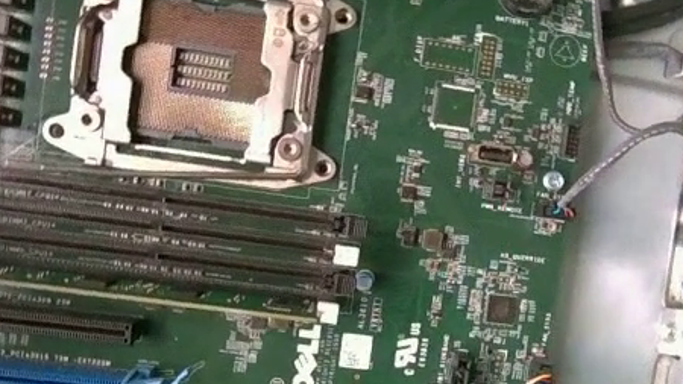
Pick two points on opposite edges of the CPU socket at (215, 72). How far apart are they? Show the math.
Physical size ≈ 8.4 cm
Edges: (73, 54), (318, 86)
Size in pixels = √((318 - 73)² + (86 - 54)²) = 247 px
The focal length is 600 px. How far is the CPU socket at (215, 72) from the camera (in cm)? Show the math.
Distance = focal length · physical size / size in pixels = 600 · 8.4 / 247 = 20.4 cm
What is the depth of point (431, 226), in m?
0.228
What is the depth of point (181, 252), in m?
0.213
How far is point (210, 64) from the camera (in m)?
0.214
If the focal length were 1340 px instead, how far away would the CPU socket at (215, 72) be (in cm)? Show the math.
Distance = focal length · physical size / size in pixels = 1340 · 8.4 / 247 = 45.6 cm
